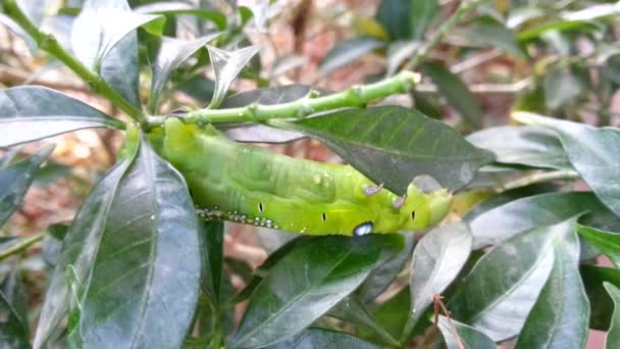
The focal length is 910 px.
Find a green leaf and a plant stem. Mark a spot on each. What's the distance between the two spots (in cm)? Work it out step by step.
Green leaf: at (397, 145), depth ≈ 23.3 cm
Plant stem: at (302, 104), depth ≈ 21.3 cm
Offset across the image ≈ 2.6 cm
Depth offset = 23.3 − 21.3 = 2.0 cm
Distance = √(offset across the image² + depth offset²) = √(2.6² + 2.0²) = 3.3 cm
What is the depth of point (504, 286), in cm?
24.9
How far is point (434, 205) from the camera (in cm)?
26.9
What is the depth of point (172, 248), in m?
0.22
